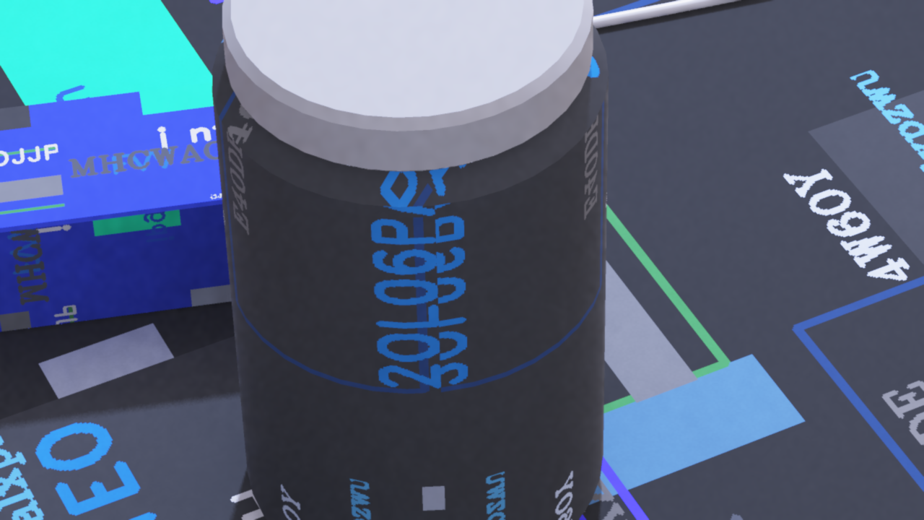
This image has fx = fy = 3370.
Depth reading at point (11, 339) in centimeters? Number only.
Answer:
85.5
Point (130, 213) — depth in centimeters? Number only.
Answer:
83.6
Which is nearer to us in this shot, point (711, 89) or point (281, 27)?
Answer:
point (281, 27)
